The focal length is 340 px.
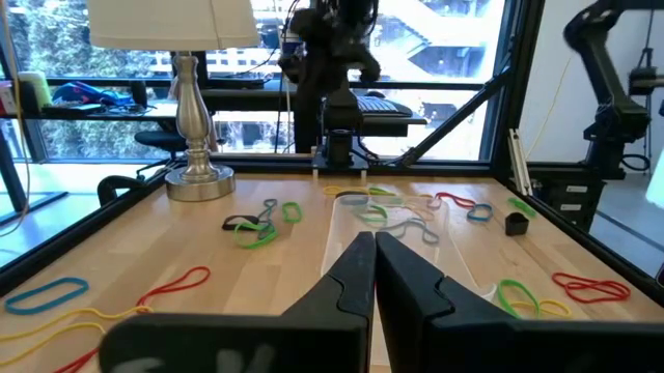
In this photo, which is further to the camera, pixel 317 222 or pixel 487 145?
pixel 487 145

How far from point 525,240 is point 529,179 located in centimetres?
23.8

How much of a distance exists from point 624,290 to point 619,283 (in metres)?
0.015

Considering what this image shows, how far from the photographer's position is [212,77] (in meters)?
1.262

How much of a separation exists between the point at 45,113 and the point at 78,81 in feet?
1.742

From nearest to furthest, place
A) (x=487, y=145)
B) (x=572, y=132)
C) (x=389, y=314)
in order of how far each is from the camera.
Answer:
(x=389, y=314) → (x=487, y=145) → (x=572, y=132)

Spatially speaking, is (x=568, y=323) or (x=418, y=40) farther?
(x=418, y=40)

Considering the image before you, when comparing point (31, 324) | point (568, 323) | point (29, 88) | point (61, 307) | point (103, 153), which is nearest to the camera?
point (568, 323)

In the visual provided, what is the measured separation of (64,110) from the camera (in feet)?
6.953

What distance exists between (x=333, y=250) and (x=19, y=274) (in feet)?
1.201

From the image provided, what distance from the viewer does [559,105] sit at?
250.9 centimetres

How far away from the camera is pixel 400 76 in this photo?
2.728 m

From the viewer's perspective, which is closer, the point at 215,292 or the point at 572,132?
the point at 215,292

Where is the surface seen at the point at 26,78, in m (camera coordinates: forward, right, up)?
(2.243, -2.078, 0.757)

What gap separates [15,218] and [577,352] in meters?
3.777

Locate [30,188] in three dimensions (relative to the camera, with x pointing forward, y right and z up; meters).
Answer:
(3.105, -2.841, 0.021)

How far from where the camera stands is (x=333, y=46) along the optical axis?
1.665 ft

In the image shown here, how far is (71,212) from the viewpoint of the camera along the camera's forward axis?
2880mm

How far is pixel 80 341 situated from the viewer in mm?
302

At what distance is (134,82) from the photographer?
7.484 feet

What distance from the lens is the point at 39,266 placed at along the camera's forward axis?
1.317 feet

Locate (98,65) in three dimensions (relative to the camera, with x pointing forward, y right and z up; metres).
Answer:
(2.772, -1.974, 1.041)

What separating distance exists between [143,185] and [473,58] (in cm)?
279.3
